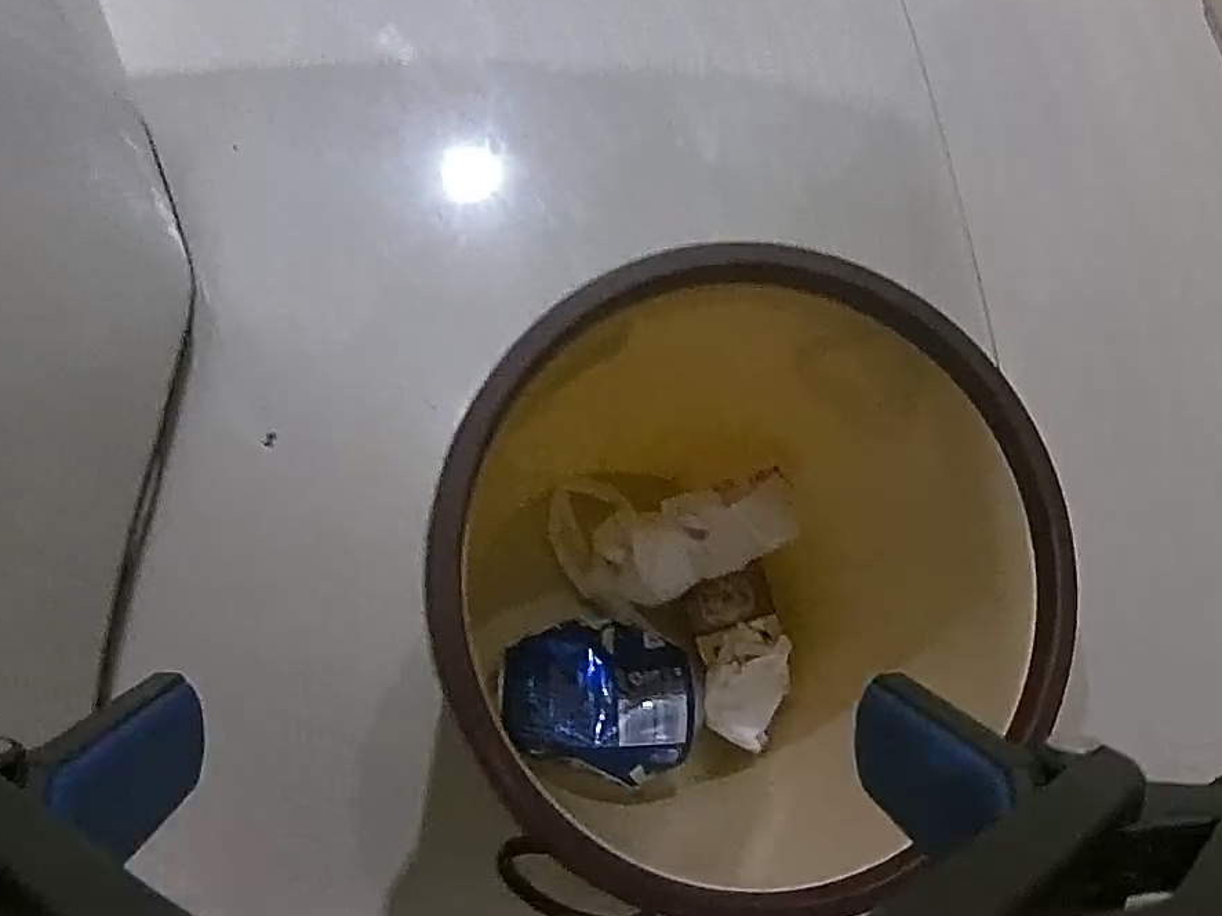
### Which word should go in the gap of 'in real life, the blue-and-white plastic wrapper is ___ than the round waste bin located at column 710, row 364', smaller or bigger?
Smaller

### If a report wrongly lists one of the blue-and-white plastic wrapper or the round waste bin located at column 710, row 364 as the smaller, which one does it list?
The round waste bin

